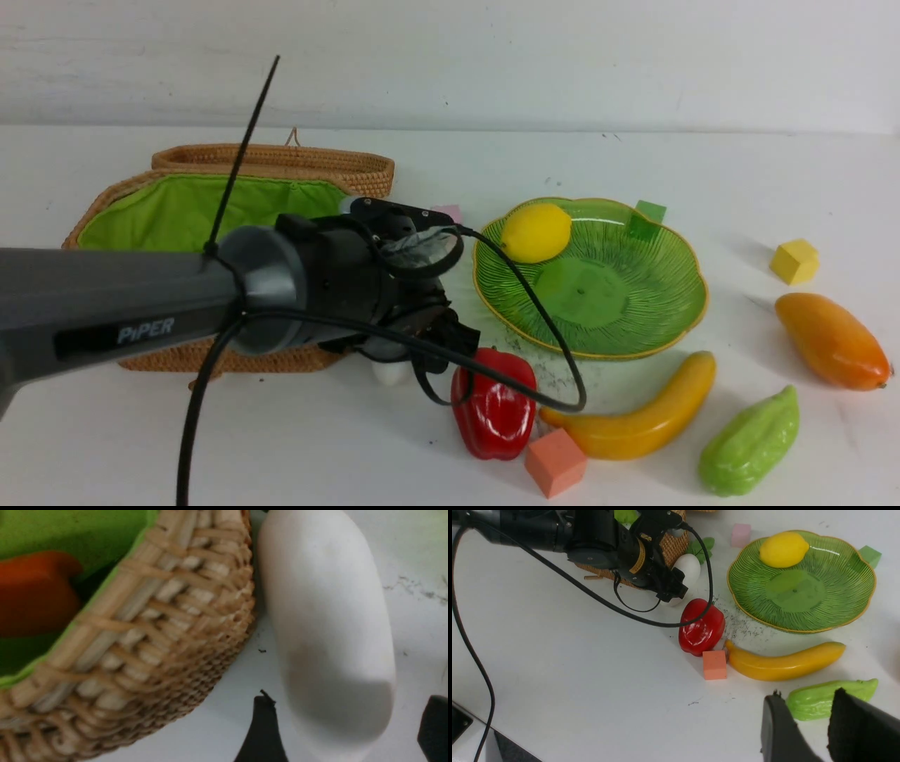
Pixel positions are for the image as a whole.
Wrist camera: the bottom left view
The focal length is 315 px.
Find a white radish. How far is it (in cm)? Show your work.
Position in the image: (325, 632)
Edge pixels: (277, 643), (389, 621)
Size in pixels = √((389 - 277)² + (643 - 621)²) = 114 px
True size ≈ 4.6 cm
Distance from the camera = focal length · true size / size in pixels = 315 · 4.6 / 114 = 12.7 cm
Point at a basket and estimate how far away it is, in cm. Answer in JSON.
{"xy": [157, 632], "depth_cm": 7.2}
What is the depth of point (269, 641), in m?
0.18
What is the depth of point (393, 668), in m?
0.13
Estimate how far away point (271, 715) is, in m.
0.10
